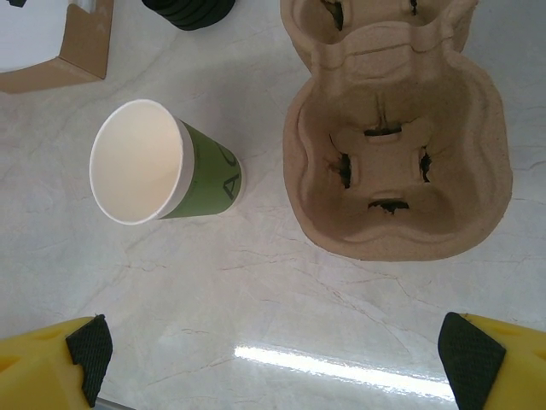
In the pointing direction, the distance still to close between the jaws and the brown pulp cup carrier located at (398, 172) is 0.125 m.
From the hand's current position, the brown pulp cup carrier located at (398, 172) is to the right.
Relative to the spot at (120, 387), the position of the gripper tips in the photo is higher.
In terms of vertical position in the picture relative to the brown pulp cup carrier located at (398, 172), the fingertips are further down.
